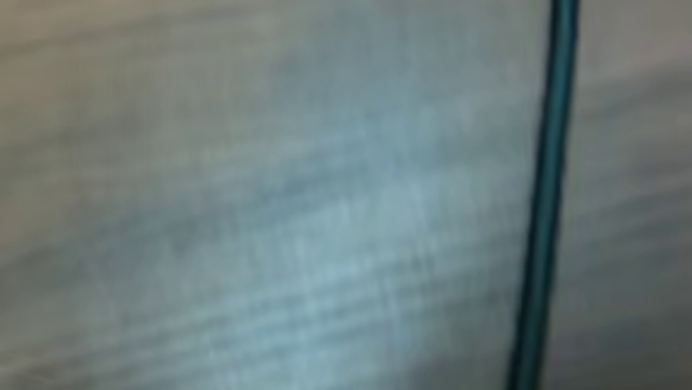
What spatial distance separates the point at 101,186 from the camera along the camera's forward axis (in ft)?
0.46

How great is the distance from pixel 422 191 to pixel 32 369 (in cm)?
7.4

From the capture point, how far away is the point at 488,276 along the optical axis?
13.0 cm

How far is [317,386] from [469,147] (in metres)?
0.05

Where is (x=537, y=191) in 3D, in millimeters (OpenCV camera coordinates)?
(29, -1, 131)

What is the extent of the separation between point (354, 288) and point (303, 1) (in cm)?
5.2

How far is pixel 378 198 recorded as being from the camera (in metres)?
0.13

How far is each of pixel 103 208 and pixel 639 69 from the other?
0.09 metres

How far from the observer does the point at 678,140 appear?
13.2 cm

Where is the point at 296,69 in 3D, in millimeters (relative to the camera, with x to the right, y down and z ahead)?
(-9, -22, 139)

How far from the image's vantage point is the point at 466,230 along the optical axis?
13.2 cm

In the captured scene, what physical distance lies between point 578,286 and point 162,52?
0.08m

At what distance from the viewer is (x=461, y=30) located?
0.453 feet

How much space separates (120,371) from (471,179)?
0.07 metres

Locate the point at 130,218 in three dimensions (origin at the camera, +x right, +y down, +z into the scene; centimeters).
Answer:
(-3.8, 0.4, 13.7)

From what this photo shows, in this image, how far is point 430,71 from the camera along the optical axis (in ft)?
0.45

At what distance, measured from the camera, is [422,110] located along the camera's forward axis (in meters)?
0.14

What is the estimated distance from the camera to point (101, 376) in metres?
0.13
